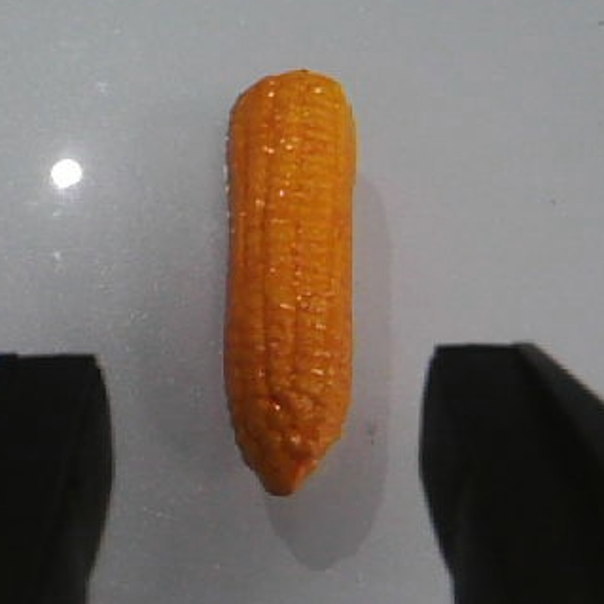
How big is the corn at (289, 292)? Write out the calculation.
Physical size ≈ 13.3 cm
Edge pixels: (288, 493), (292, 73)
Apparent size = √((292 − 288)² + (493 − 73)²) = 420 px
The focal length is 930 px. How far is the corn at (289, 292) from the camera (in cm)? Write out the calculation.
Depth = focal length × physical size / apparent size = 930 × 13.3 / 420 = 29.4 cm
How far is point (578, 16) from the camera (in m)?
0.37
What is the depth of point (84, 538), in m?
0.10
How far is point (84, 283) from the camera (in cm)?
32.5
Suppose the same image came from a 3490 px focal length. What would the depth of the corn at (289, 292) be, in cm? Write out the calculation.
Depth = focal length × physical size / apparent size = 3490 × 13.3 / 420 = 110.5 cm
